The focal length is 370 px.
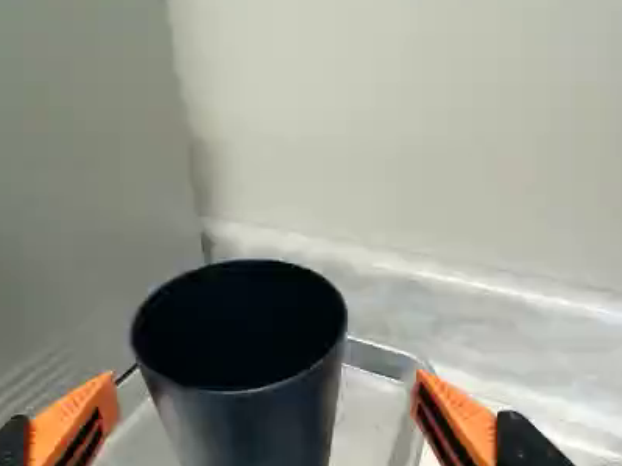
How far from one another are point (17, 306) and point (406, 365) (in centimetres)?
30.1

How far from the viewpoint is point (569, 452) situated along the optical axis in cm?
28.1

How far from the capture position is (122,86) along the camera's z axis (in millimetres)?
258

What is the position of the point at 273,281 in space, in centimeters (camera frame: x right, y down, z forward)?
(-1.9, 2.4, 18.4)

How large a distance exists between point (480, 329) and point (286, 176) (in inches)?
8.85

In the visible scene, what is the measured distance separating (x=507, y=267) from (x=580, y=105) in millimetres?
124

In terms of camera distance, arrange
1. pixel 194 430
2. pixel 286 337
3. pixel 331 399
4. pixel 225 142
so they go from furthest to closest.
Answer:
pixel 225 142, pixel 286 337, pixel 331 399, pixel 194 430

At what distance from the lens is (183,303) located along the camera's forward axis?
168 millimetres

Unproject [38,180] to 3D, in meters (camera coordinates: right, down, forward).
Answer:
(-0.160, -0.032, 0.208)

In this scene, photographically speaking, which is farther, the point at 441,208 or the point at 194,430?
the point at 441,208

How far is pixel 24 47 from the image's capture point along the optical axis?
196 millimetres

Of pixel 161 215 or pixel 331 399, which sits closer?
pixel 331 399

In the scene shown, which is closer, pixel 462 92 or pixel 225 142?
pixel 462 92

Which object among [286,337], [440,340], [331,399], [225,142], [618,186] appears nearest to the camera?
[331,399]

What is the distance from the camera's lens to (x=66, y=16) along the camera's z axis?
0.710 feet

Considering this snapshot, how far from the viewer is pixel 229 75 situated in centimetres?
36.5

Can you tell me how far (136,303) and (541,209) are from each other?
0.33 metres

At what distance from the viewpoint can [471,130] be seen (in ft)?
1.02

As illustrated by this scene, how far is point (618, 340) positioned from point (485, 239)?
0.12m

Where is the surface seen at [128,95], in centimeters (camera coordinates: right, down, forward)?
(-12.7, -9.4, 26.4)

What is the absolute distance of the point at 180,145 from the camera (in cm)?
32.0

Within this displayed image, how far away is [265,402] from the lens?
0.375 ft

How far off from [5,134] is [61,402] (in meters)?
0.15
